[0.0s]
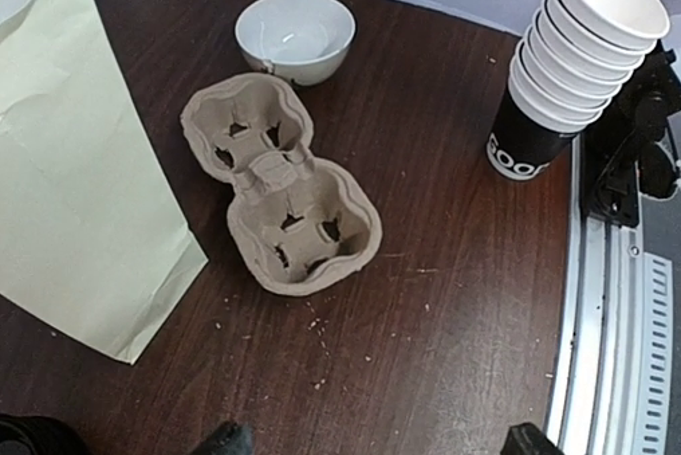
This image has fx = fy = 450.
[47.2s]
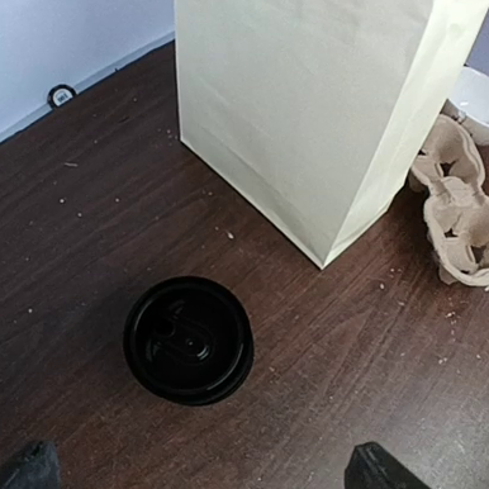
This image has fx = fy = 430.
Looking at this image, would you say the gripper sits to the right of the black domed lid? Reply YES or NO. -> YES
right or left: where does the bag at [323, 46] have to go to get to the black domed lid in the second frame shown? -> left
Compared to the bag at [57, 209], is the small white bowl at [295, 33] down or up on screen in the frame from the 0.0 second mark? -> up
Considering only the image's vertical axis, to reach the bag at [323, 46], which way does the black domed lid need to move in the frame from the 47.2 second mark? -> up
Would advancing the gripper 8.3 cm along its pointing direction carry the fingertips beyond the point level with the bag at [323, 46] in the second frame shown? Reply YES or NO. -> NO
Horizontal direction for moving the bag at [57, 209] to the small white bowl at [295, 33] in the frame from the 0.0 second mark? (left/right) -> right
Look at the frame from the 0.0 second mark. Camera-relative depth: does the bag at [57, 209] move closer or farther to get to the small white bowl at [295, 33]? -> farther
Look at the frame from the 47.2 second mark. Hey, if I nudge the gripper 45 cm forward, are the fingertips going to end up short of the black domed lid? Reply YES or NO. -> NO
